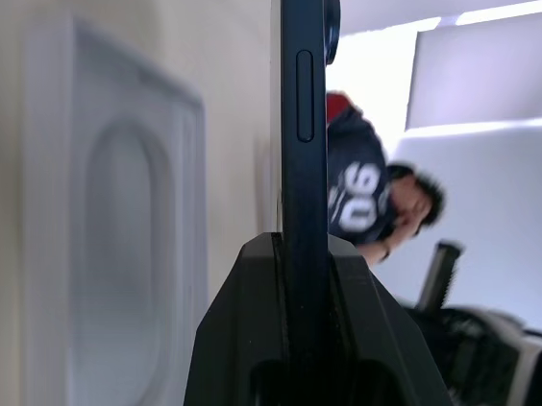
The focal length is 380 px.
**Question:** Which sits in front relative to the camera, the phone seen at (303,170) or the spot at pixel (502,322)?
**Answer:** the phone seen at (303,170)

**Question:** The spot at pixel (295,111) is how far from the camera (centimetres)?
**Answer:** approximately 7.4 centimetres

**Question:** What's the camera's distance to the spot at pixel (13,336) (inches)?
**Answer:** approximately 4.9 inches

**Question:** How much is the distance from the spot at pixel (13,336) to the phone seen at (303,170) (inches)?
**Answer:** approximately 4.7 inches

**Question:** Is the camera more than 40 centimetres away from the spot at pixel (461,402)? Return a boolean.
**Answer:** false

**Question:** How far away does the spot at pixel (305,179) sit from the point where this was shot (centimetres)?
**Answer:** approximately 7.4 centimetres

